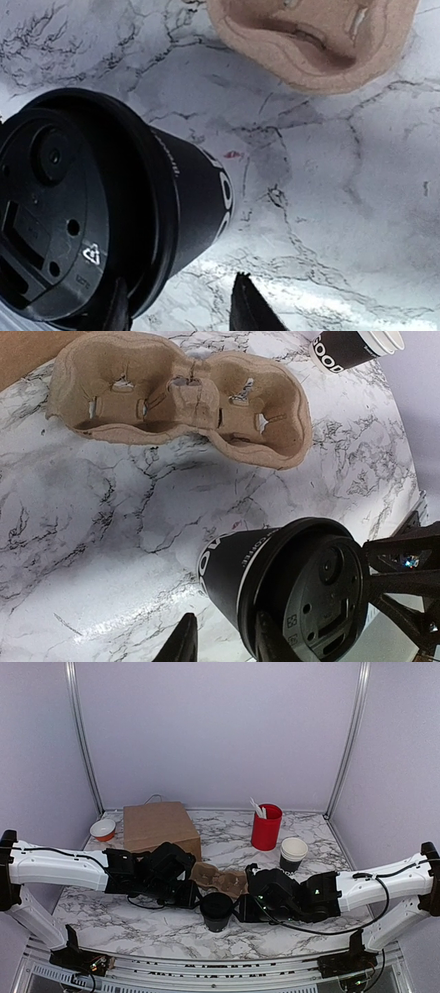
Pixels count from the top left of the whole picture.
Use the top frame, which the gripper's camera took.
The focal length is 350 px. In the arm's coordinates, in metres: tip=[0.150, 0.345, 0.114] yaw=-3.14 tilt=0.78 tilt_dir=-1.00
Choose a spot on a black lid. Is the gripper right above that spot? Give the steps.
Black lid: at (53, 212)
Spot straight below the gripper: (264, 238)
Error right in the image ≈ -0.033 m
Error up in the image ≈ 0.024 m
Image right, in the arm's axes = (cos(yaw), sin(yaw)) = (cos(-3.14), sin(-3.14)) = (-1.000, -0.002)
Image up, in the arm's axes = (-sin(yaw), cos(yaw)) = (0.002, -1.000)
Move = error right × image right + error up × image up = -0.033 × (-1.000, -0.002) + 0.024 × (0.002, -1.000) = (0.033, -0.024) m
New position = tip + move = (0.150, 0.345) + (0.033, -0.024) = (0.183, 0.321) m
Length of the move = √(0.033² + (-0.024)²) = 0.041 m
Lined up (within 0.02 m)? 0.041 ≥ 0.02, so no
